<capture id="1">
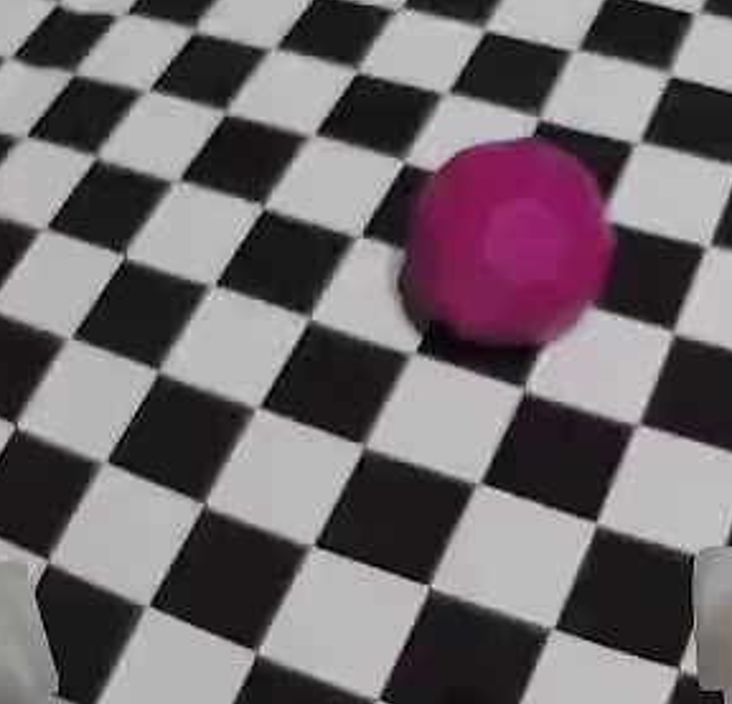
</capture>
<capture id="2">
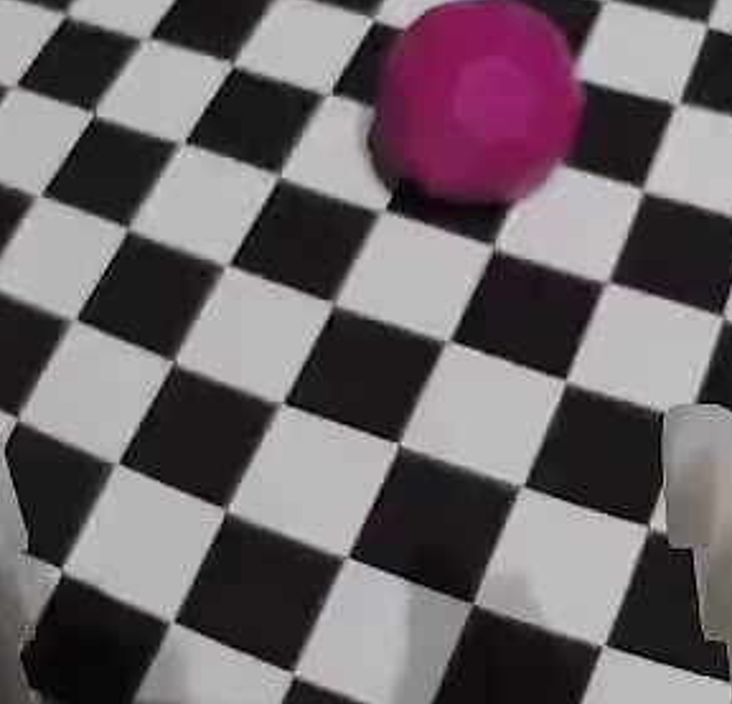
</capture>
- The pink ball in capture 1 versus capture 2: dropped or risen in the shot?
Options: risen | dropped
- dropped
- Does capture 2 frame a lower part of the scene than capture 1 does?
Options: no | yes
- yes
